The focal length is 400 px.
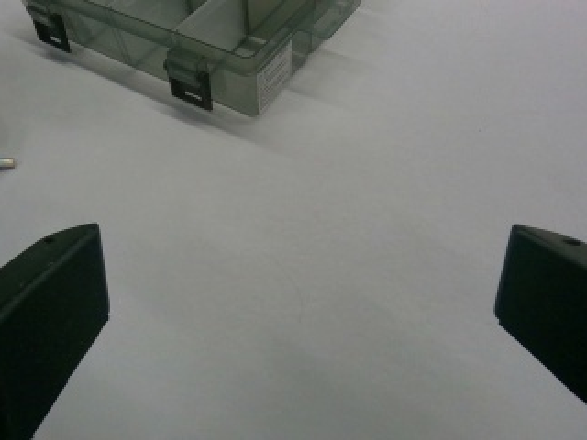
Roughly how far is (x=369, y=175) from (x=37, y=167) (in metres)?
0.182

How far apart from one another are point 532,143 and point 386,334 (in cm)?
13.5

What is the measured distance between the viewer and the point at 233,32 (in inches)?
9.68

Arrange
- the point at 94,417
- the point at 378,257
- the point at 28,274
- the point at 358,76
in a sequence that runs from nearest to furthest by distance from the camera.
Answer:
the point at 28,274, the point at 94,417, the point at 378,257, the point at 358,76

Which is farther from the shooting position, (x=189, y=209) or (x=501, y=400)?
(x=189, y=209)

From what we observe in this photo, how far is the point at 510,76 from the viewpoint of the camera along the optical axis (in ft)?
0.812

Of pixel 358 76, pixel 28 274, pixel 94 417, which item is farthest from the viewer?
pixel 358 76

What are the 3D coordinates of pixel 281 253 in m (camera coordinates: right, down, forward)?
(-0.006, 0.016, 0.187)

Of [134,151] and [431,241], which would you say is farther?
[134,151]

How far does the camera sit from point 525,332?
9.0 centimetres

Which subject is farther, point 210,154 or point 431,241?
point 210,154

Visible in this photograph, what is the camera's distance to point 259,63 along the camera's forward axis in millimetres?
195

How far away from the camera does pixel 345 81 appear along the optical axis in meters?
0.245

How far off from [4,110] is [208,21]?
0.140 metres

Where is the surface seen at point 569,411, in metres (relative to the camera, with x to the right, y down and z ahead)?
(0.102, 0.072, 0.157)

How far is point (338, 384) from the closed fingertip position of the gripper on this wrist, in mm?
77

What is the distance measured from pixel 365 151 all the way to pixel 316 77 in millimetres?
63

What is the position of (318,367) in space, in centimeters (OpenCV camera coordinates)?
(1.0, 6.0, 16.2)

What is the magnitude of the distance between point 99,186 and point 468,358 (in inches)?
7.58

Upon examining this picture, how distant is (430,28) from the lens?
270 mm

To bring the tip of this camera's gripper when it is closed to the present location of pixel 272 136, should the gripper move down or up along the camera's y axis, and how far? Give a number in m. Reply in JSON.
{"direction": "up", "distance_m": 0.053}

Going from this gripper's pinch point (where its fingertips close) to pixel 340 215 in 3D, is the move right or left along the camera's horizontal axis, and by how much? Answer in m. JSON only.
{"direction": "right", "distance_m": 0.023}

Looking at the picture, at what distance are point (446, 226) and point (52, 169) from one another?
209 millimetres

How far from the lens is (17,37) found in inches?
10.65

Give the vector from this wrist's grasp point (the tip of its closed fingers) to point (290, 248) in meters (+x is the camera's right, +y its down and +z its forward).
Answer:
(-0.001, 0.007, 0.076)

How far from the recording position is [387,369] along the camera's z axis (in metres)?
0.162

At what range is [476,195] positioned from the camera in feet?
0.671
